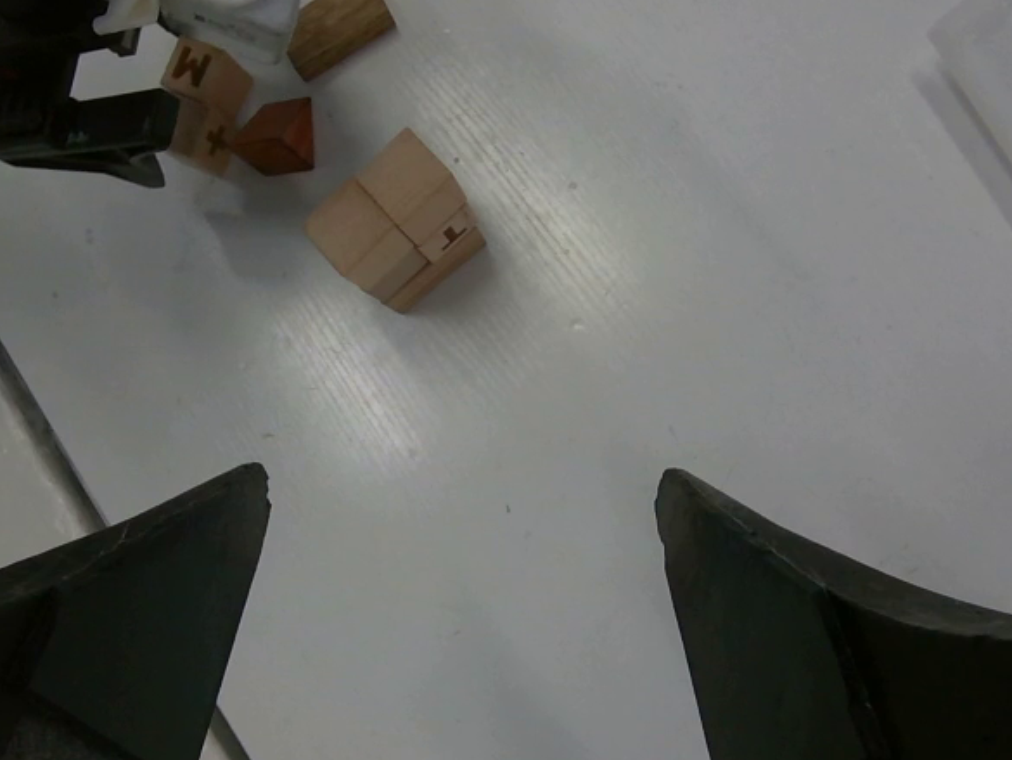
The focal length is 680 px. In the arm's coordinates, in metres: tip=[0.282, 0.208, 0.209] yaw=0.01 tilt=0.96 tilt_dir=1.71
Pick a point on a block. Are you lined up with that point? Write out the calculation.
Block: at (345, 19)
Going straight down, the gripper lands at: (548, 462)
Error right in the picture ~ -0.105 m
Error up in the picture ~ 0.234 m
Picture right, in the arm's axes = (cos(yaw), sin(yaw)) = (cos(0.01), sin(0.01)) = (1.000, 0.010)
Picture up, in the arm's axes = (-sin(yaw), cos(yaw)) = (-0.010, 1.000)
Move = error right * picture right + error up * picture up = -0.105 * (1.000, 0.010) + 0.234 * (-0.010, 1.000) = (-0.107, 0.233) m
New position = tip + move = (0.282, 0.208) + (-0.107, 0.233) = (0.175, 0.441) m
Length of the move = sqrt((-0.107)**2 + 0.233**2) = 0.256 m
Lined up (within 0.02 m)? 0.256 >= 0.02, so no
